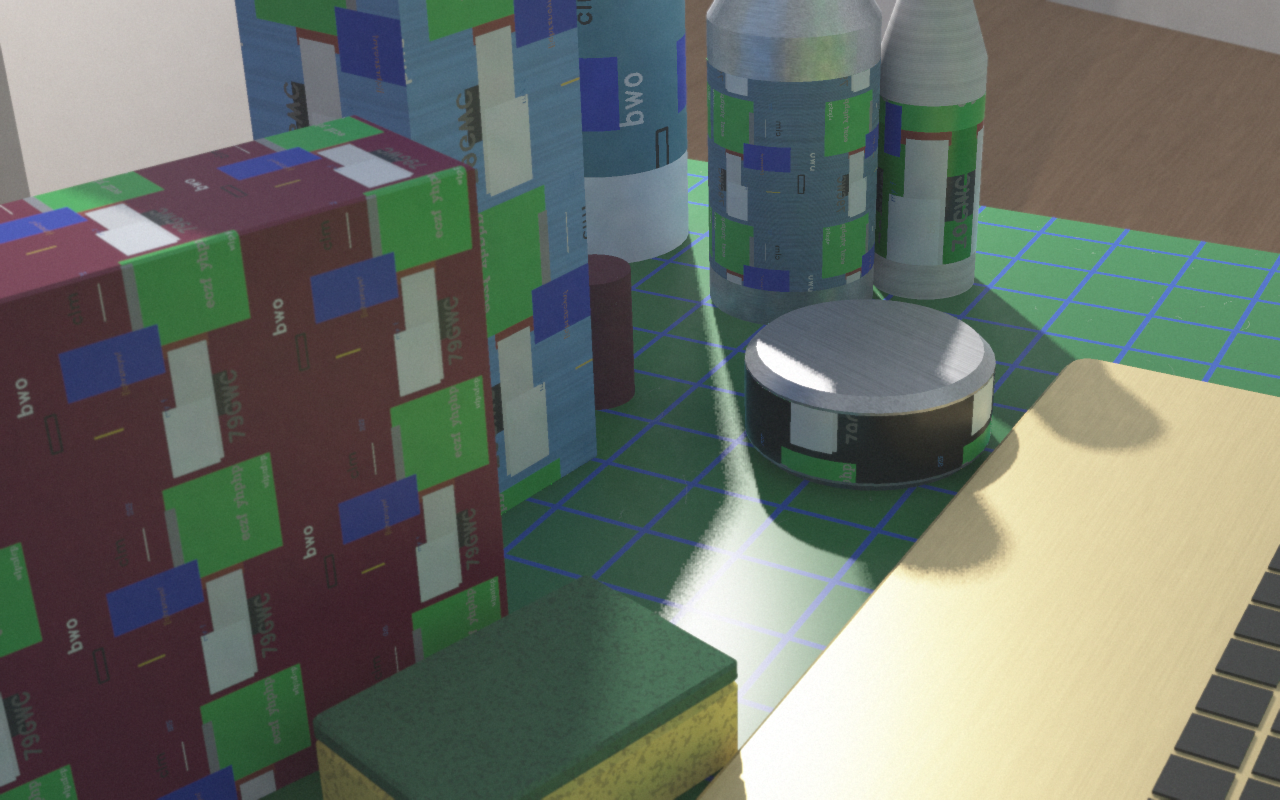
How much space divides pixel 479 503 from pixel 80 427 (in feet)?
0.381

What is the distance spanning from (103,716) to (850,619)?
0.205 metres

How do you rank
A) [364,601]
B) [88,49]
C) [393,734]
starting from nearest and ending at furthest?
[393,734] < [364,601] < [88,49]

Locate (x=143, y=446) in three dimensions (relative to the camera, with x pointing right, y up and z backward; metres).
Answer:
(-0.112, -0.010, -0.400)

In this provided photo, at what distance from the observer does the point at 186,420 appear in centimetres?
40.5

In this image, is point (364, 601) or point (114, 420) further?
point (364, 601)

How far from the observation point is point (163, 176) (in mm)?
431

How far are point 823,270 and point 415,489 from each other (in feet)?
0.926

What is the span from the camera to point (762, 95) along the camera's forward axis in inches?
26.13

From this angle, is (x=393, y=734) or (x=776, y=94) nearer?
(x=393, y=734)

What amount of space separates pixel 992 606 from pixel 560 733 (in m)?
0.144

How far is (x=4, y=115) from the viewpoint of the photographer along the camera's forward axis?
162.5 cm

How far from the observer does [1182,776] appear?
435 mm

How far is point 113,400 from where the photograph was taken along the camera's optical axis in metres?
0.391

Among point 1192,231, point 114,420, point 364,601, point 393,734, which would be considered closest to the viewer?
point 114,420

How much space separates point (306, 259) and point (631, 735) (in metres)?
0.137

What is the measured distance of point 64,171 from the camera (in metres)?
1.684

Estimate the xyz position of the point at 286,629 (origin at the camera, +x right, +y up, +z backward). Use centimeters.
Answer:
(-8.8, -5.7, -44.3)

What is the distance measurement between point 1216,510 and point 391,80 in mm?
281

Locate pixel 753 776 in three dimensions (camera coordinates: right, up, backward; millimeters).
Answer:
(28, -93, -441)

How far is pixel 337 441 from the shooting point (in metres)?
0.433

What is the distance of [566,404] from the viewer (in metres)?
0.591

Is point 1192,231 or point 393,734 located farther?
point 1192,231
